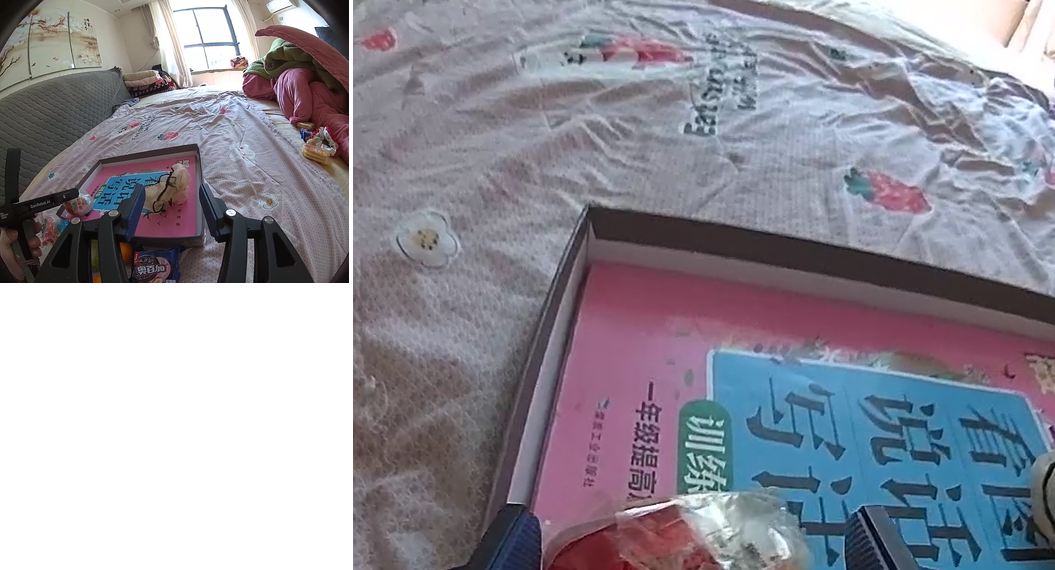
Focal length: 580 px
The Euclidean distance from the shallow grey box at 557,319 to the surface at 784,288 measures 12.0 centimeters.
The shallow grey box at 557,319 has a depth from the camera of 21.8 centimeters.
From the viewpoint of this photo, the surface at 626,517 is 11.9 centimeters away.
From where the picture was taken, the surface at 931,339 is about 28.6 centimeters away.
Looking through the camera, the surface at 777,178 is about 39.2 centimeters away.
